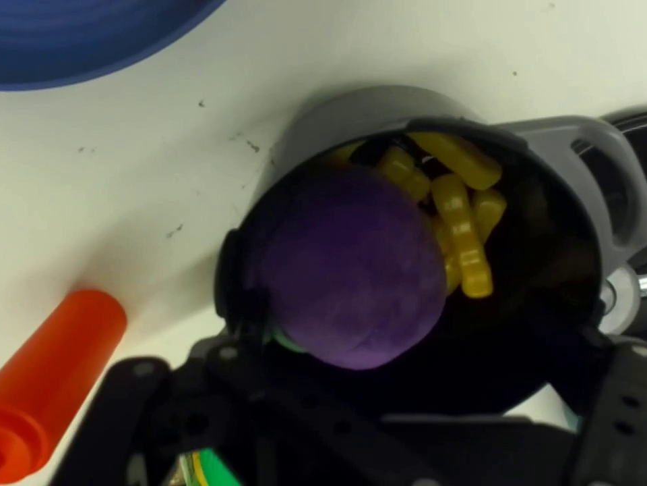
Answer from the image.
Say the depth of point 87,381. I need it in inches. ~8.2 inches
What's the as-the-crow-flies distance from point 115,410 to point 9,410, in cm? ~10.5 centimeters
